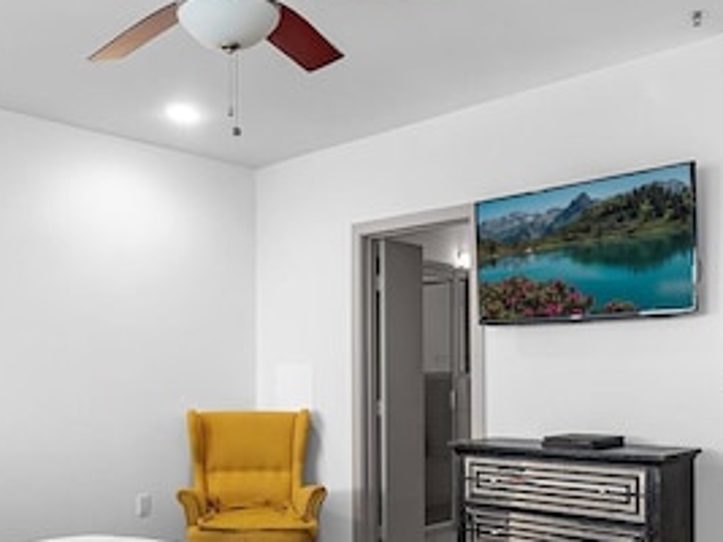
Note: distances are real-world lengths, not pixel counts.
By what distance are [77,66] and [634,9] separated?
232 cm

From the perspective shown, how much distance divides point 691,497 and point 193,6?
2692 mm

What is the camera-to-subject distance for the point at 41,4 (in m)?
3.14

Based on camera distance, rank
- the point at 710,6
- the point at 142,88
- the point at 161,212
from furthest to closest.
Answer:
the point at 161,212
the point at 142,88
the point at 710,6

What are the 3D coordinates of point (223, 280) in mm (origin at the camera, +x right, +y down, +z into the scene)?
(-875, 78, 5217)

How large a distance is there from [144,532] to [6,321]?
1436mm

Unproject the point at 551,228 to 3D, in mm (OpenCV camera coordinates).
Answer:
(861, -173, 3896)

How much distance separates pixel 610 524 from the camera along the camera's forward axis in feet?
10.6

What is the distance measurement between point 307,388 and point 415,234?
44.7 inches

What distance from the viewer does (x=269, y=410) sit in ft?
17.0

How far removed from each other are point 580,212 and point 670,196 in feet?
1.31

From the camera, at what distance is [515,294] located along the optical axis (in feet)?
13.1

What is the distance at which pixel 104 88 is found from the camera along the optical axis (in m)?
4.00

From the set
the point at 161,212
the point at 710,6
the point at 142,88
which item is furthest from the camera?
the point at 161,212

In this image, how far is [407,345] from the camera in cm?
506

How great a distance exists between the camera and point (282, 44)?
2557mm

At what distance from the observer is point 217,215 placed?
17.2 ft

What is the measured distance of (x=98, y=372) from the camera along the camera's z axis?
14.7 feet

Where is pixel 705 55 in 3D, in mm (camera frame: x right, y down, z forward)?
(1397, -855, 3591)

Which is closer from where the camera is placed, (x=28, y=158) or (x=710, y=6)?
(x=710, y=6)

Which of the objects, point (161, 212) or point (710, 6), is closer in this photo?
point (710, 6)

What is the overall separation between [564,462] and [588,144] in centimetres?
146
